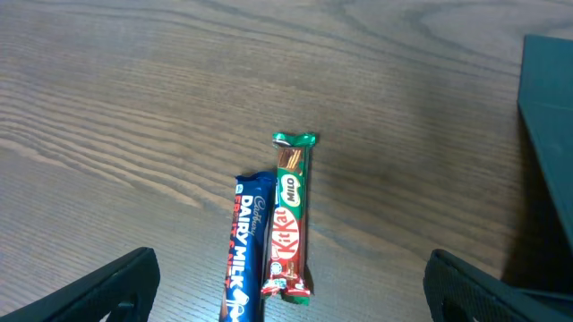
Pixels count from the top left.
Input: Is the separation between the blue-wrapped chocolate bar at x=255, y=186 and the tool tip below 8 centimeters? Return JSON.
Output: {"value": false}
